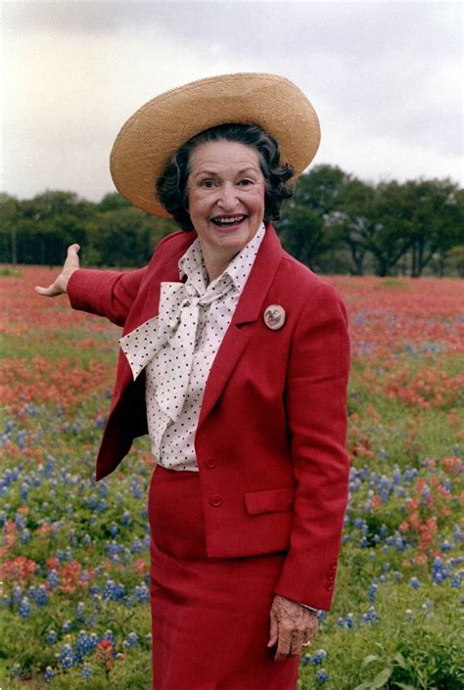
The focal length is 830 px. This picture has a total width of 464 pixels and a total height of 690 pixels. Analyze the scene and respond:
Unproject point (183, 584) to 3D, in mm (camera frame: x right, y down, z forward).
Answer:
(-140, 693, 2391)

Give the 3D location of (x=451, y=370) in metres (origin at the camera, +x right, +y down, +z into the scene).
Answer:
(2.19, 0.25, 8.24)

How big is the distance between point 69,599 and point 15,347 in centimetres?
509

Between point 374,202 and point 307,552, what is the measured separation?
28.2 metres

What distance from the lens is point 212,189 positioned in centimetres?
237

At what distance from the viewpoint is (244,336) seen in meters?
2.27

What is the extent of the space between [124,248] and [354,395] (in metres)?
6.92

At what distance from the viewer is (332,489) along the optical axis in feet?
7.29

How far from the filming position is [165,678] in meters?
2.38

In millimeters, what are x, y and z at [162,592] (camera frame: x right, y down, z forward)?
(-213, 752, 2512)

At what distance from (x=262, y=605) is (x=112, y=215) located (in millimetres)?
12126

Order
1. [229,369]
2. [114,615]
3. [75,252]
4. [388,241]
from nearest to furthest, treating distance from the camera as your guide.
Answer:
[229,369] < [75,252] < [114,615] < [388,241]

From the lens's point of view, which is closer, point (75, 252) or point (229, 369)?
point (229, 369)

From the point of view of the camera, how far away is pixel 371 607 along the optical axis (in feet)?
11.9

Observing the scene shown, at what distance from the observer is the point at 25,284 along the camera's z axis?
10594mm

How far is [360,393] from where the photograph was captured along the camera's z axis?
7.61m

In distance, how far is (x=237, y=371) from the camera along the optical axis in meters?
2.25

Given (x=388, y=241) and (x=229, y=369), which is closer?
(x=229, y=369)

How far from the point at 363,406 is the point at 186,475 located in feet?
16.7

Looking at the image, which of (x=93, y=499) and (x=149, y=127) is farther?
(x=93, y=499)

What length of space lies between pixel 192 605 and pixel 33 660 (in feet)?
5.45

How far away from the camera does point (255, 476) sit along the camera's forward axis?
90.5 inches

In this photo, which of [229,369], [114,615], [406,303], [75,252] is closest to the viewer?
[229,369]
